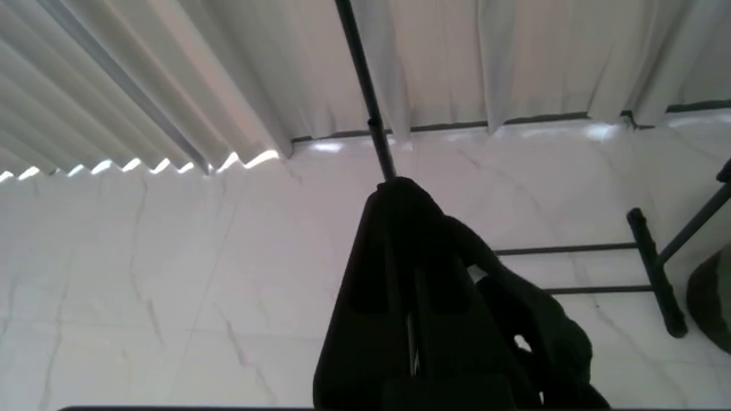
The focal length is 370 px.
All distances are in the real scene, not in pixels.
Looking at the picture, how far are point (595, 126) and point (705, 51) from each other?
37.0 cm

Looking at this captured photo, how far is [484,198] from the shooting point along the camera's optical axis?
1.401m

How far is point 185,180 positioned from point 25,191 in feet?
3.452

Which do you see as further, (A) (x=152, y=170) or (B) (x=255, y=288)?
(A) (x=152, y=170)

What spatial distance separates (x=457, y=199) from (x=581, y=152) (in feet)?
1.670

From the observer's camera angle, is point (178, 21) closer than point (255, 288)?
Yes

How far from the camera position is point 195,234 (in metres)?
1.615

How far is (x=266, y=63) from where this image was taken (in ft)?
4.695

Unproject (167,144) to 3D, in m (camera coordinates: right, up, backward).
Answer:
(-0.923, 0.299, -1.734)

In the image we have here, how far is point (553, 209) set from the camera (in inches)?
51.71

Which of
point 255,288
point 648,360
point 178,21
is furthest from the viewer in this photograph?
point 255,288

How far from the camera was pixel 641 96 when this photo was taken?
4.361 ft

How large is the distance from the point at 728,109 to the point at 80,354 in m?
2.607

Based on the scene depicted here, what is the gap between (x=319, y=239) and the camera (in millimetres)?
1465

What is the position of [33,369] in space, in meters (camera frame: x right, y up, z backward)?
(-1.279, -0.627, -1.426)

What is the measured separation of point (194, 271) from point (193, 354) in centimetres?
34.1

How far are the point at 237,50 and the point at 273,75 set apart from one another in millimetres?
174

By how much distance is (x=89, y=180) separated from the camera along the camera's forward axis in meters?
1.975

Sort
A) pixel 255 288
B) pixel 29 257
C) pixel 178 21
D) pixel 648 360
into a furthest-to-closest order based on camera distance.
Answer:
pixel 29 257 → pixel 255 288 → pixel 178 21 → pixel 648 360

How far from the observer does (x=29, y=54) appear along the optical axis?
4.513 feet

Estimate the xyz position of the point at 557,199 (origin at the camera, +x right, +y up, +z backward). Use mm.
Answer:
(701, 31, -1330)

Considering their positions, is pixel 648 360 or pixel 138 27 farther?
pixel 138 27

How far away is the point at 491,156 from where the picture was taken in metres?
1.492
